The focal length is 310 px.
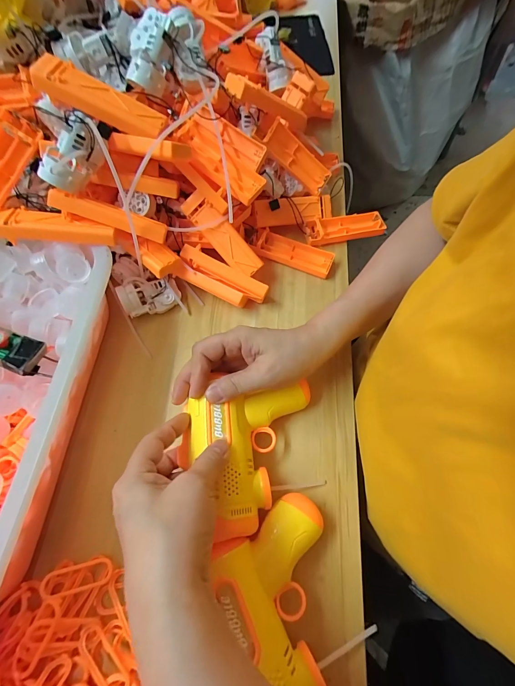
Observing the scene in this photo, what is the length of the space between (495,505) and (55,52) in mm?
510

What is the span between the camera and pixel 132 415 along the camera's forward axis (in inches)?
15.09

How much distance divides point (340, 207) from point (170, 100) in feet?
0.85

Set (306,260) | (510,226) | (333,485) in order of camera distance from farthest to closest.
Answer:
(306,260) > (333,485) > (510,226)

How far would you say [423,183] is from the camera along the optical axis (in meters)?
1.42

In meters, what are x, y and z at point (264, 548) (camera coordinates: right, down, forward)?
(0.005, 0.162, 0.244)

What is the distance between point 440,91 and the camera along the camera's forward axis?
99.8cm

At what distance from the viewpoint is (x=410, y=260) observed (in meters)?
0.31

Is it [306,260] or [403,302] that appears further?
[306,260]

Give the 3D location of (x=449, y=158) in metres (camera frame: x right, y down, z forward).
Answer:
(0.943, -0.908, 1.522)

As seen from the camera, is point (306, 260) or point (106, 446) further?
point (306, 260)

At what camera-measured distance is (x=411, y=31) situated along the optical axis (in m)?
0.85

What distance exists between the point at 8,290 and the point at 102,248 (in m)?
0.10

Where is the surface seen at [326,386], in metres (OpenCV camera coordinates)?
(0.074, 0.047, 0.334)

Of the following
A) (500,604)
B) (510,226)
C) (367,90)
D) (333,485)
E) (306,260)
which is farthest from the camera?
(367,90)

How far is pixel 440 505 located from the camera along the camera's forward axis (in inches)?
8.19

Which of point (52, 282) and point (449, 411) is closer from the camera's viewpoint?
point (449, 411)

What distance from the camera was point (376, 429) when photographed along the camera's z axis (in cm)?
27.2

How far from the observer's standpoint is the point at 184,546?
170 mm

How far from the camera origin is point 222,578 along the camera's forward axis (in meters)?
0.22

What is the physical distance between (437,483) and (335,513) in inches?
4.36

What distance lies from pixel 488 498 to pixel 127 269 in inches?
15.39

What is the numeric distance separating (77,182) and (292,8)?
79.6 cm
